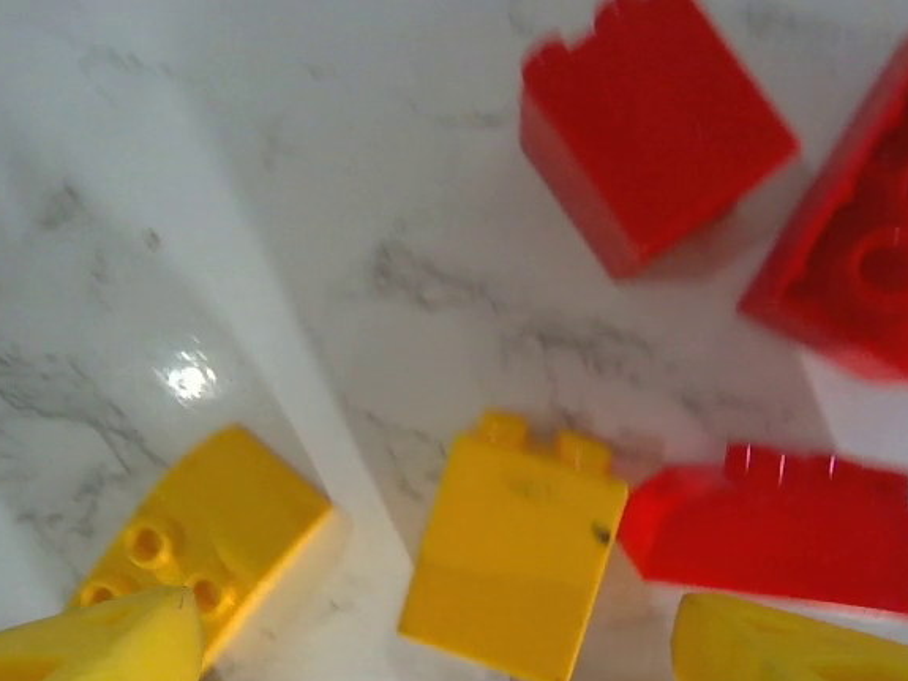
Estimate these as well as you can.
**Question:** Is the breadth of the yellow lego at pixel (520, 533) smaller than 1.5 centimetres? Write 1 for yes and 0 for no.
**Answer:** 0

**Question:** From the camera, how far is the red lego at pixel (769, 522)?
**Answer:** 10.4 centimetres.

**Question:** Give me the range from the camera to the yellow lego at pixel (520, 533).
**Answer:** 10.9 centimetres.

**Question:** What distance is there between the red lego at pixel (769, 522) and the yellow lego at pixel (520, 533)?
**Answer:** 4.2 centimetres.

